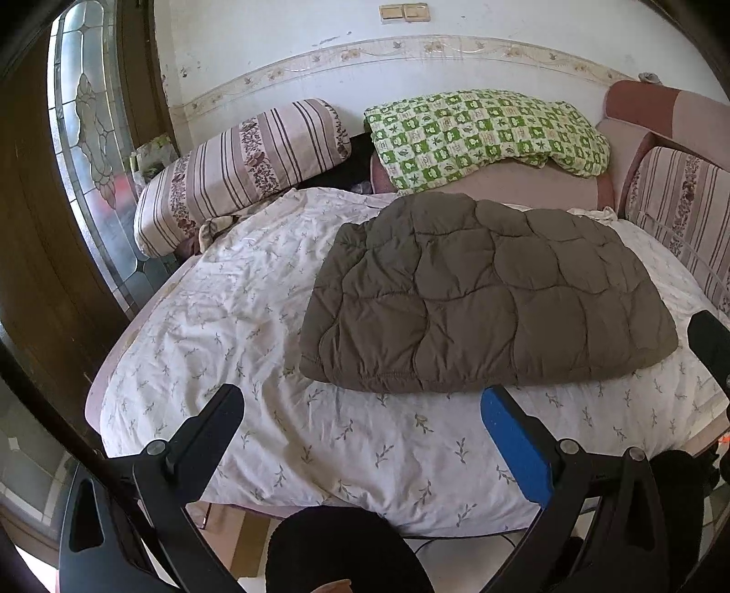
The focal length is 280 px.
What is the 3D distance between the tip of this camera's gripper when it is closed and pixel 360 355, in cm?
14.5

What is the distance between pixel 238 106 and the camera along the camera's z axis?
0.869 metres

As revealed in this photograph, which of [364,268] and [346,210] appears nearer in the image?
[364,268]

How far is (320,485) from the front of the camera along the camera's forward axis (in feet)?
0.746

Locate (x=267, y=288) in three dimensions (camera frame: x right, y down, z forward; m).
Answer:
(-0.179, -0.030, 0.505)

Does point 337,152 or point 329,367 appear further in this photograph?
point 337,152

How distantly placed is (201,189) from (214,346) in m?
0.560

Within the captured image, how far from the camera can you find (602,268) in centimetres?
28.5

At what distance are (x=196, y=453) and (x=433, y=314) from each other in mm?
260

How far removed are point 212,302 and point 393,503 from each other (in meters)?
0.472

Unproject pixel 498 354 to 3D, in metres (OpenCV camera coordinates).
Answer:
(0.129, 0.048, 0.242)

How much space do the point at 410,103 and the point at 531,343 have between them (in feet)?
2.446

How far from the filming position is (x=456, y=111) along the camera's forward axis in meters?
0.588

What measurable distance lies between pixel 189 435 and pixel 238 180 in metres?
0.805

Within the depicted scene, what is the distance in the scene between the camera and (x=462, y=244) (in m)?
0.323

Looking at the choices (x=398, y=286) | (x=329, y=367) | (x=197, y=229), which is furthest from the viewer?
(x=197, y=229)

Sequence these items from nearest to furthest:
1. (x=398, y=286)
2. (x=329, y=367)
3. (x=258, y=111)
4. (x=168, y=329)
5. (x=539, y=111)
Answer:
(x=329, y=367) → (x=398, y=286) → (x=168, y=329) → (x=539, y=111) → (x=258, y=111)

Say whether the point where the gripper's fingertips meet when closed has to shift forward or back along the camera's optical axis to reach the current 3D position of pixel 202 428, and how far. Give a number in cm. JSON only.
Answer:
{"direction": "back", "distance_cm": 5.9}

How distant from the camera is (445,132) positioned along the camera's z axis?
2.010ft

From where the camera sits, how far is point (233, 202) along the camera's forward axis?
2.406 ft

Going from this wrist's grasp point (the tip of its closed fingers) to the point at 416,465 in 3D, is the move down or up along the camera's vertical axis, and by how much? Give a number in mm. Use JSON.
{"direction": "down", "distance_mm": 119}

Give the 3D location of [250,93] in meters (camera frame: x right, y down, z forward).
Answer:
(-0.457, -0.856, 0.833)

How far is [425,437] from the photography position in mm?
253

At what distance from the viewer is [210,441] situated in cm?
7.4

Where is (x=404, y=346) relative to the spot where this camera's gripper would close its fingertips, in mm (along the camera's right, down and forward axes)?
(41, 6, 139)

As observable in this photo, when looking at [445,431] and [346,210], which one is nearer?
[445,431]

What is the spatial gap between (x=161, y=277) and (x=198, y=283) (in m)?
0.584
